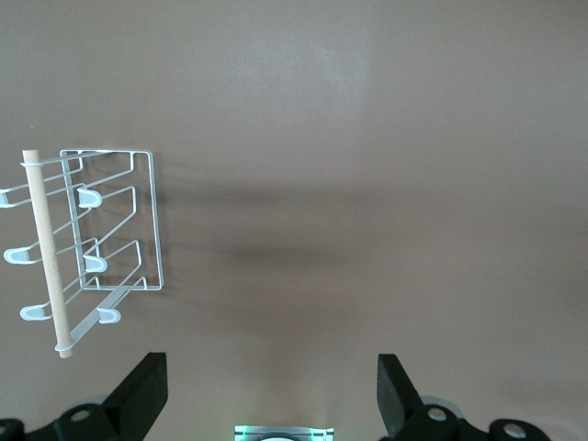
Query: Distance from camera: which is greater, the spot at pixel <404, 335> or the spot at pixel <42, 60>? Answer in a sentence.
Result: Comparing the spot at pixel <404, 335> with the spot at pixel <42, 60>, the object at greater depth is the spot at pixel <404, 335>.
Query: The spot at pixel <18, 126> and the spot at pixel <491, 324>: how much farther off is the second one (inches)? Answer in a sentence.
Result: Relative to the camera, the spot at pixel <491, 324> is deeper than the spot at pixel <18, 126> by 4.6 inches.
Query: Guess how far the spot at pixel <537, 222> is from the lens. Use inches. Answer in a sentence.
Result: The range from the camera to the spot at pixel <537, 222> is 22.8 inches.
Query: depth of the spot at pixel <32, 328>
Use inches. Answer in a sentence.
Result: The photo places the spot at pixel <32, 328> at a depth of 24.3 inches.
